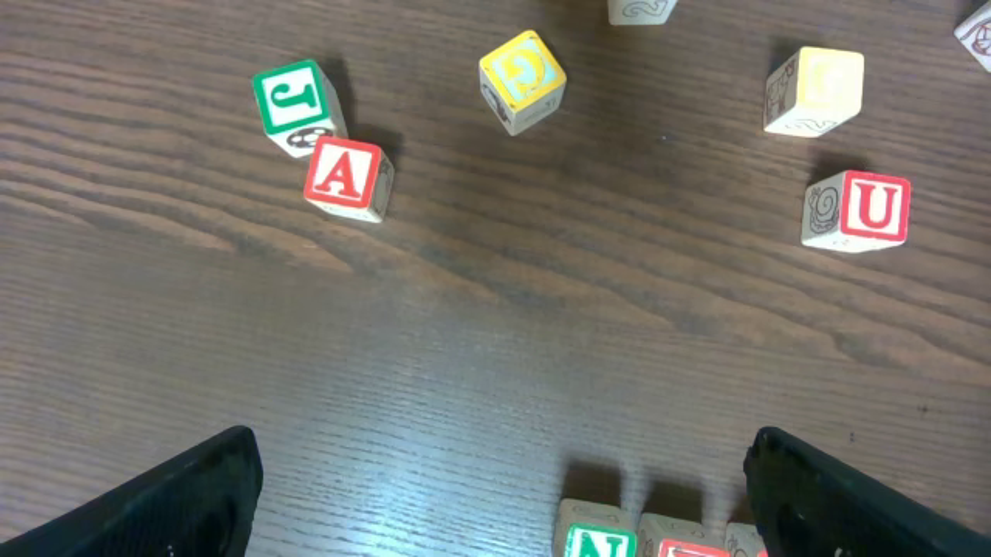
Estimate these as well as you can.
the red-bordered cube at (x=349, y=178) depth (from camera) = 0.223 meters.
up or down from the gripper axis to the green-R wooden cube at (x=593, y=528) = Down.
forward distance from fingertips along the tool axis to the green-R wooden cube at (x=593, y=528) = 0.073 meters.
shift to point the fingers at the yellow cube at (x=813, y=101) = 0.143 meters right, 0.046 meters up.
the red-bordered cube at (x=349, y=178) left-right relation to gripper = Left.
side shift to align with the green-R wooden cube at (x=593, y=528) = 0.041 meters right.
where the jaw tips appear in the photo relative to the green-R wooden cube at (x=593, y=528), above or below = Above.
